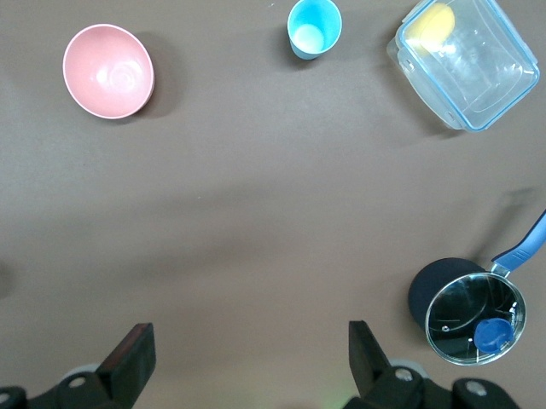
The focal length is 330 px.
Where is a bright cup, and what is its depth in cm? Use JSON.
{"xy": [313, 19], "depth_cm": 51.7}
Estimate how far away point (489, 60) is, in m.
0.514
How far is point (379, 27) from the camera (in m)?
0.534
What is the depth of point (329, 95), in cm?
55.4
